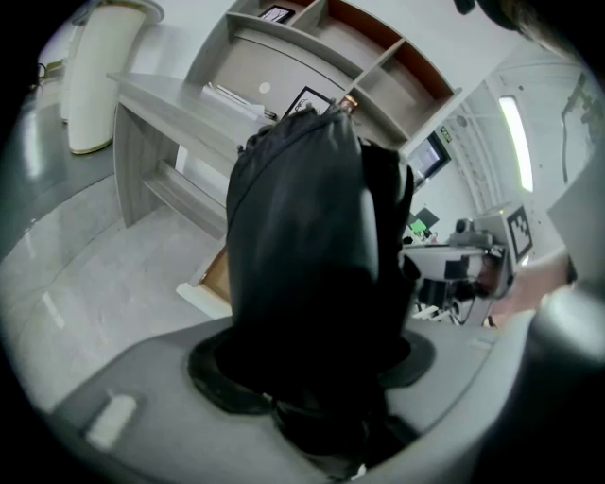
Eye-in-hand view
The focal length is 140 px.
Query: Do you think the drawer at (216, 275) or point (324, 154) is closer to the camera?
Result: point (324, 154)
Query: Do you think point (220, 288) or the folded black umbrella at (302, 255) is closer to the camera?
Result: folded black umbrella at (302, 255)
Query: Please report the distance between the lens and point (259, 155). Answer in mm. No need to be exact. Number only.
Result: 85
